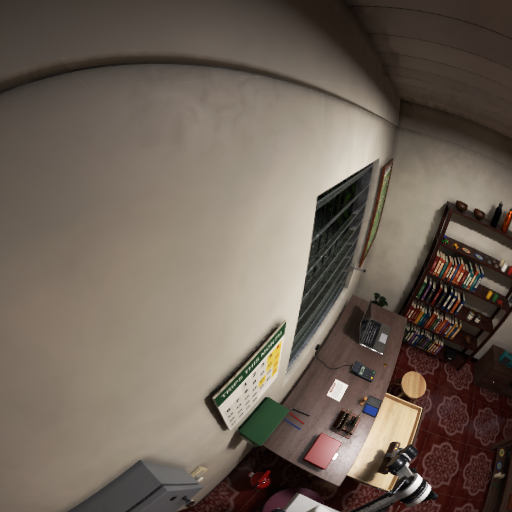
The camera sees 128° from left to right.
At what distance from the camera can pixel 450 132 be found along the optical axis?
4.199 feet

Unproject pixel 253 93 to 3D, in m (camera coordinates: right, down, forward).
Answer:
(-0.003, -0.203, 0.236)

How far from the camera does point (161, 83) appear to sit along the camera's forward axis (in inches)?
5.79

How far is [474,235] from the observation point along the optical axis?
1.52 m

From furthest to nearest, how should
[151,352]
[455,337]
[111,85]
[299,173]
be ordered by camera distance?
[455,337], [299,173], [151,352], [111,85]

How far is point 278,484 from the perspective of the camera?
1.24m

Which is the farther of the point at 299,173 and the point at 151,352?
the point at 299,173

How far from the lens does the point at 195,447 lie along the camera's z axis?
1.609ft

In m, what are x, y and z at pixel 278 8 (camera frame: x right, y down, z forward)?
(0.029, -0.316, 0.167)

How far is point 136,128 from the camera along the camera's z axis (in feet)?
0.50

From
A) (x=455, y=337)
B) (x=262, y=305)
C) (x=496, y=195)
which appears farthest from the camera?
(x=455, y=337)

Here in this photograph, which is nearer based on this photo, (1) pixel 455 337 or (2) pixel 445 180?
(2) pixel 445 180

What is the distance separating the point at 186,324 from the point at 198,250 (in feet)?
0.35

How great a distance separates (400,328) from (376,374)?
0.57 meters

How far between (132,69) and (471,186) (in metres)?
2.47

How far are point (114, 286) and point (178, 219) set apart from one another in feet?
0.31

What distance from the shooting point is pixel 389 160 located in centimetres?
161.6

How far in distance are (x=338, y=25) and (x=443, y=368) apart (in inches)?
131.99

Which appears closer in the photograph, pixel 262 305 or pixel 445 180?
pixel 262 305

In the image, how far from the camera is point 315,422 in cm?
115.4

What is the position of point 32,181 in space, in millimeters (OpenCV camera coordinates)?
(-155, -52, 99)

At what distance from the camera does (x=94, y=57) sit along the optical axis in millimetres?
83

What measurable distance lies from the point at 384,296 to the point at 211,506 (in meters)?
2.92
